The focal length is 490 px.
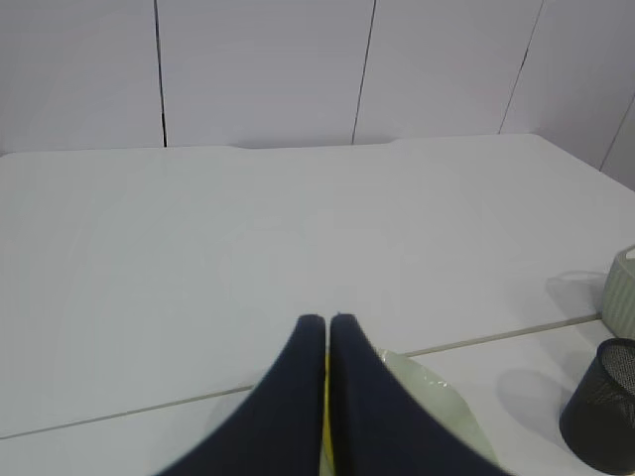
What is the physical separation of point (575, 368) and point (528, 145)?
0.74 metres

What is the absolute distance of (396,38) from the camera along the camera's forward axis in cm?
99.4

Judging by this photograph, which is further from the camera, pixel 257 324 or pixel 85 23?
pixel 85 23

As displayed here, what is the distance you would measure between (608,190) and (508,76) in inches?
13.38

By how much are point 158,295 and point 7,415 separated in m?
0.20

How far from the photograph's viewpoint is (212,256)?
70.0 centimetres

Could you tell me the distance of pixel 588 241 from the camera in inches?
33.09

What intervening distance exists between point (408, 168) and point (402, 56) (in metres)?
0.23

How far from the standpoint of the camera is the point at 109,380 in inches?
19.96

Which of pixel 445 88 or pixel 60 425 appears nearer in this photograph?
pixel 60 425

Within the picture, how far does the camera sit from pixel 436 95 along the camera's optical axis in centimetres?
110.6

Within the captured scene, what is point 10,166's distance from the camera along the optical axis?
0.86 meters

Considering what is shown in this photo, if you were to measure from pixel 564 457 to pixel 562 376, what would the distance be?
11.2cm

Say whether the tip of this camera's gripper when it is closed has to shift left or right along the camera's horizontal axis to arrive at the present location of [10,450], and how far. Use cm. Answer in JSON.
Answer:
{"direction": "left", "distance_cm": 27.4}

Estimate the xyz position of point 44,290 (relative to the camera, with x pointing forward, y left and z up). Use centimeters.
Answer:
(61.0, 33.9, -8.4)

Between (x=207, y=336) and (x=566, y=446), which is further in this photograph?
(x=207, y=336)

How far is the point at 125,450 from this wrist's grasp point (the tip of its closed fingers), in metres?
0.41

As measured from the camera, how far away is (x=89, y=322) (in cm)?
57.1

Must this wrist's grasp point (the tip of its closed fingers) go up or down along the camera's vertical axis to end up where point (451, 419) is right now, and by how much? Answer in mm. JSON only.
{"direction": "down", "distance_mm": 152}

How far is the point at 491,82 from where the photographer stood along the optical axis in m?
1.14

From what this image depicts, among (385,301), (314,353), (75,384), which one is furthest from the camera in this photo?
(385,301)

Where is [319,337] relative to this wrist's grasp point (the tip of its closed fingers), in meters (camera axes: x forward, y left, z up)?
(-0.017, 0.002, 0.007)

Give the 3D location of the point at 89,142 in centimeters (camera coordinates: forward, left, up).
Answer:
(92.7, 43.1, 15.1)

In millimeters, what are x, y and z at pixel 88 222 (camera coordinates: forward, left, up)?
(740, 346, 0)

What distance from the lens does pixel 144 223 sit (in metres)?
0.75

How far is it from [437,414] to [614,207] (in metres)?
0.70

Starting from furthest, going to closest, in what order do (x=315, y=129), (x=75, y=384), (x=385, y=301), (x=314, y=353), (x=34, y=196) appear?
(x=315, y=129), (x=34, y=196), (x=385, y=301), (x=75, y=384), (x=314, y=353)
